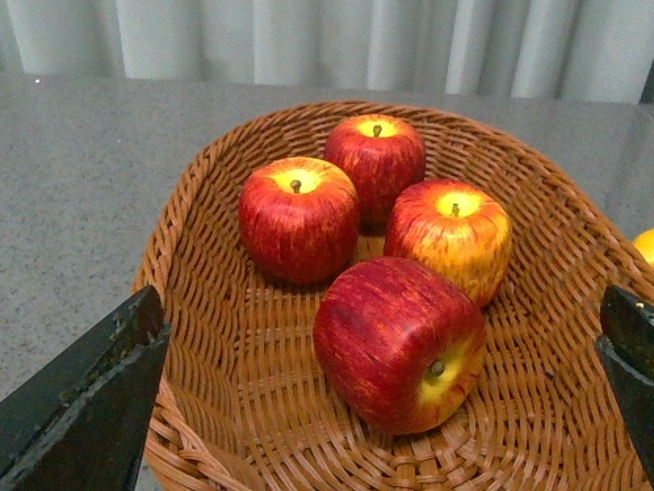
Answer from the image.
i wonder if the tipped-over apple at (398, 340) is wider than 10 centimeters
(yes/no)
No
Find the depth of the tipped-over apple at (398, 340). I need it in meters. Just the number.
0.197
